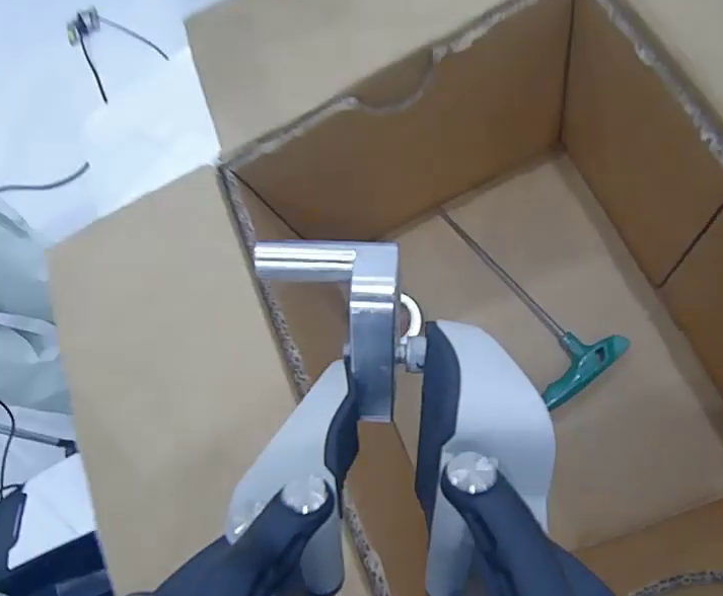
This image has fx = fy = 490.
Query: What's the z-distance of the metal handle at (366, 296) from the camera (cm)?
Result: 12.0 centimeters.
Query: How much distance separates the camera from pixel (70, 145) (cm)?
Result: 147.3 centimeters.
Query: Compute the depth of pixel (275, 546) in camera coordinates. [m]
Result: 0.074 meters.
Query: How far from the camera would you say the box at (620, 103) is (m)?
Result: 0.272 meters.
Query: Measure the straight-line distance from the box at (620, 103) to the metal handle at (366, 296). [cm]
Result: 23.8 centimeters.
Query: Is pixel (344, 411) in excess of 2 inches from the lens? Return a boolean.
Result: True
